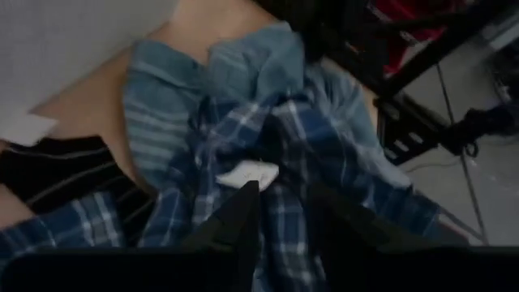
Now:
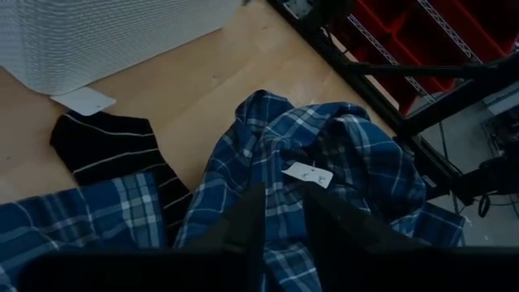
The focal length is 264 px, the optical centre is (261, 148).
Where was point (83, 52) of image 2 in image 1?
[9, 83]
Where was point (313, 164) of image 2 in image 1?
[260, 161]
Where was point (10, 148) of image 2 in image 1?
out of view
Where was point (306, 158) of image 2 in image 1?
[254, 154]
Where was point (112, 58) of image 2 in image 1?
[48, 80]
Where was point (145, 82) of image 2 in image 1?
[94, 95]
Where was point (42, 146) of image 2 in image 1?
out of view
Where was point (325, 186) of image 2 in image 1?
[265, 185]
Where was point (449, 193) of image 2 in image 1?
[437, 146]
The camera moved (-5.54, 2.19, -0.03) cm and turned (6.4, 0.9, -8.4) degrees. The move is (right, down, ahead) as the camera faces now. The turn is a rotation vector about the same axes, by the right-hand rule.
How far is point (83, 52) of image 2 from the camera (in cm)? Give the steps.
Same point in image 1: (9, 83)
Lens distortion: small
Corrected for the turn = (9, 83) rotated by (-6.4, -0.9, 8.4) degrees = (18, 77)
Parallax in x = 18 - 83 = -65 px
Pixels from centre = 18 - 261 = -243 px
Depth = (focal length * move right - pixels from centre * move ahead) / parallax = (264 * (-5.54) - (-243) * (-0.03)) / (-65) = (-1462.56 - 7.29) / (-65) = -1469.85 / (-65) = 22.6 cm
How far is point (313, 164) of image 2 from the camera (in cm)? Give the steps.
Same point in image 1: (260, 161)
Lens distortion: small
Corrected for the turn = (260, 161) rotated by (-6.4, -0.9, 8.4) degrees = (252, 190)
Parallax in x = 252 - 313 = -61 px
Pixels from centre = 252 - 261 = -9 px
Depth = (focal length * move right - pixels from centre * move ahead) / parallax = (264 * (-5.54) - (-9) * (-0.03)) / (-61) = (-1462.56 - 0.27) / (-61) = -1462.83 / (-61) = 24.0 cm
